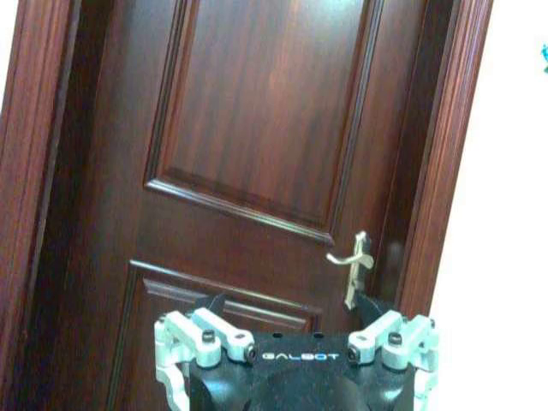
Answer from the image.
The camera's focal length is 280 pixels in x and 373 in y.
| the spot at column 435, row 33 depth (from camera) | 676 millimeters |
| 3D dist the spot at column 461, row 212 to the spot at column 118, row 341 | 838 millimeters |
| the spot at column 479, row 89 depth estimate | 655 millimeters |
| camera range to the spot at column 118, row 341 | 637 millimeters |
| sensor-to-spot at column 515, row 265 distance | 700 millimeters |
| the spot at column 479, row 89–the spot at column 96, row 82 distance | 860 millimeters |
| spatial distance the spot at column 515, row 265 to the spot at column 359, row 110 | 492 millimeters |
